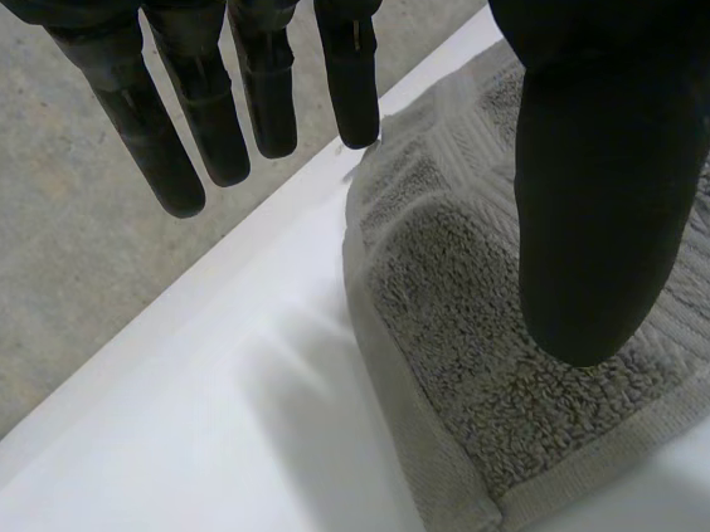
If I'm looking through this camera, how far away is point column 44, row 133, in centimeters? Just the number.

46.2

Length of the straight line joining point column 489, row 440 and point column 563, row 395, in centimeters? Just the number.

2.1

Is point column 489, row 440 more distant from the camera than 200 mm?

Nope

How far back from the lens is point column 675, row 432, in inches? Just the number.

3.9

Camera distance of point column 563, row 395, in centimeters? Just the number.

11.6

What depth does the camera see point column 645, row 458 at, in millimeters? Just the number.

99

